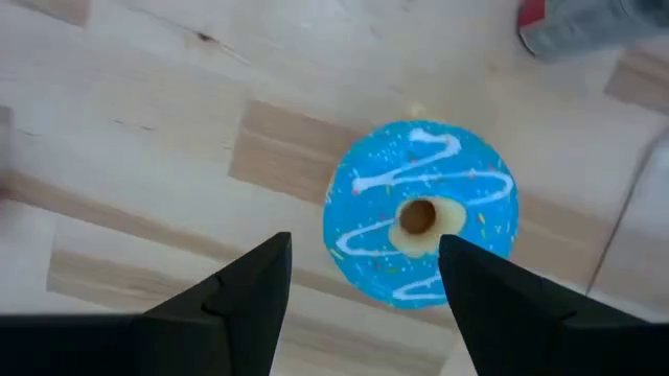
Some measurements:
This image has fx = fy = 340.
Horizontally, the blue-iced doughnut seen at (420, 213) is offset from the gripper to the right.
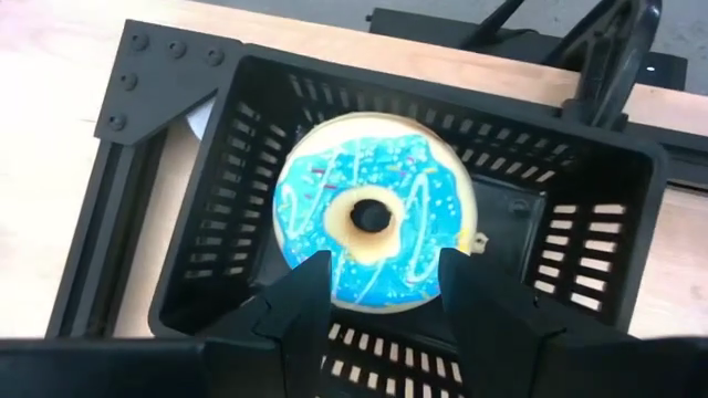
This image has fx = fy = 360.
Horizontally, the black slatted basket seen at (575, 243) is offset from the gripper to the right.
